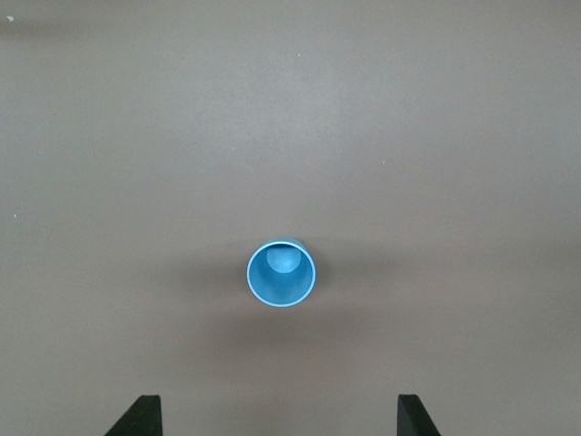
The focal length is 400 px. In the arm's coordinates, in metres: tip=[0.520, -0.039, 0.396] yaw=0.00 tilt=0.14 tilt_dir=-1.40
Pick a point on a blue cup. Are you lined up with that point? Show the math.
Blue cup: pixel (280, 268)
Going straight down, the gripper lands at: (291, 233)
Error right in the image: about -0.016 m
Error up in the image: about -0.048 m
Image right, in the arm's axes = (cos(yaw), sin(yaw)) = (cos(0.00), sin(0.00)) = (1.000, 0.000)
Image up, in the arm's axes = (-sin(yaw), cos(yaw)) = (0.000, 1.000)
Move = error right * image right + error up * image up = -0.016 * (1.000, 0.000) + (-0.048) * (0.000, 1.000) = (-0.016, -0.048) m
Target = tip + move = (0.520, -0.039) + (-0.016, -0.048) = (0.504, -0.087) m
Distance to move = sqrt((-0.016)^2 + (-0.048)^2) = 0.051 m
Lined up (within 0.02 m)? 0.051 >= 0.02, so no
